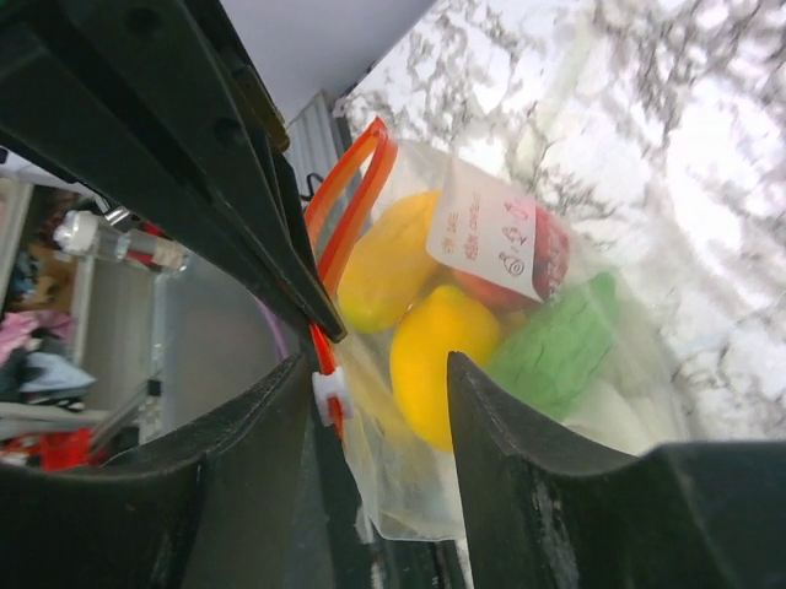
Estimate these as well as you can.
Hey, is the hand aimed at the food at pixel column 547, row 362 to within about 4 centimeters? Return a boolean. false
For alignment with the yellow fruit at pixel column 415, row 379, is a rightward move of the end effector required? Return a boolean. true
The yellow fruit at pixel column 415, row 379 — how far ahead of the fingertips along the approach axis (centimeters)? 4.4 centimeters more.
find the forward offset of the food at pixel column 547, row 362 from the fingertips along the tool axis
(in centimeters) Around 4.2 centimeters forward.
